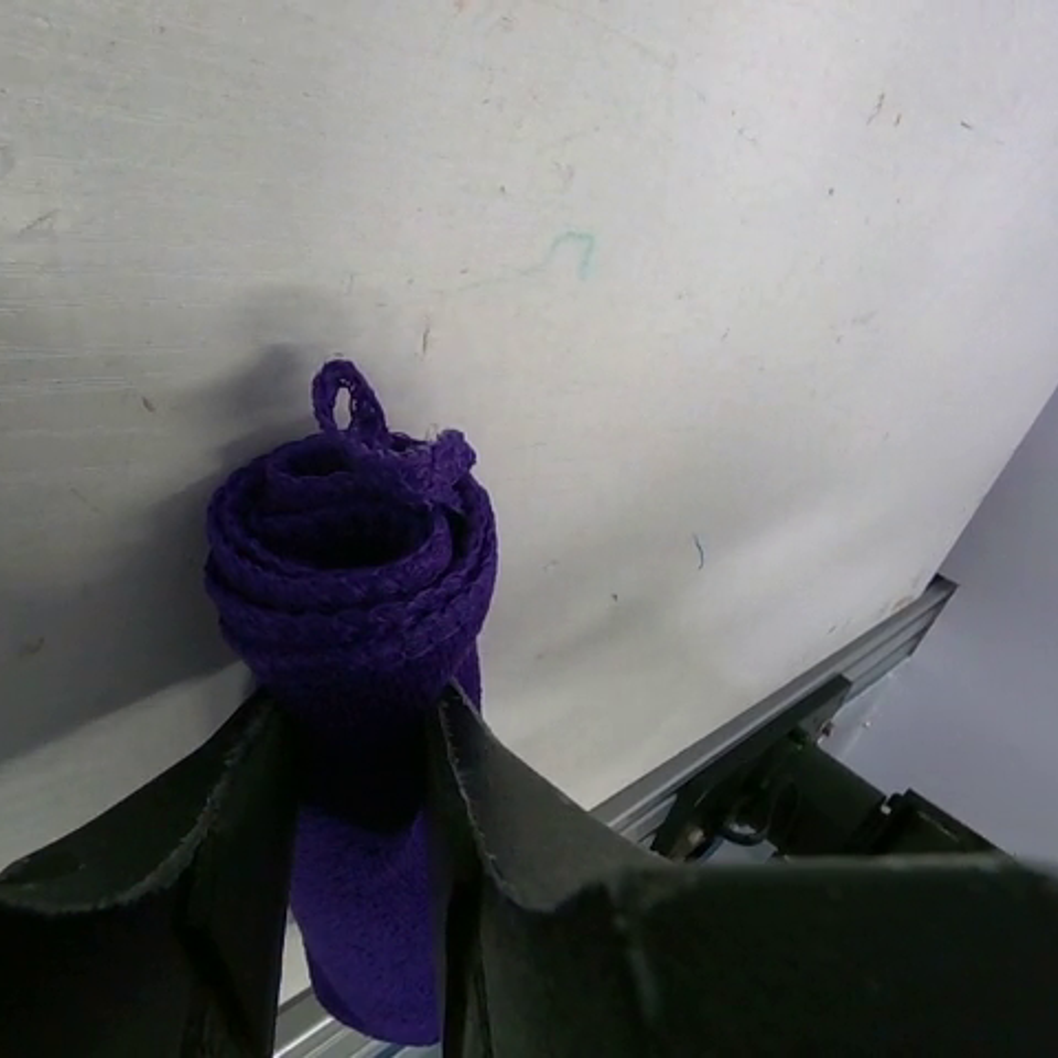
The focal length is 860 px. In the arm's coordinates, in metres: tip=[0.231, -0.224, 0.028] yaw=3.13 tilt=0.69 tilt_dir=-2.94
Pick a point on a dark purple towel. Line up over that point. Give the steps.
Dark purple towel: at (349, 571)
Where the gripper would land: (297, 611)
Error right in the image ≈ -0.007 m, ignoring height (the point only appears right of the landing spot because of the viewpoint)
Error up in the image ≈ 0.036 m
Image right, in the arm's axes = (cos(yaw), sin(yaw)) = (cos(3.13), sin(3.13)) = (-1.000, 0.012)
Image up, in the arm's axes = (-sin(yaw), cos(yaw)) = (-0.012, -1.000)
Move = error right · image right + error up · image up = -0.007 · (-1.000, 0.012) + 0.036 · (-0.012, -1.000) = (0.007, -0.036) m
Goal = tip + move = (0.231, -0.224) + (0.007, -0.036) = (0.238, -0.260) m
Length of the move = √(0.007² + (-0.036)²) = 0.037 m
Lined up before the move (within 0.02 m)? 0.037 ≥ 0.02, so no
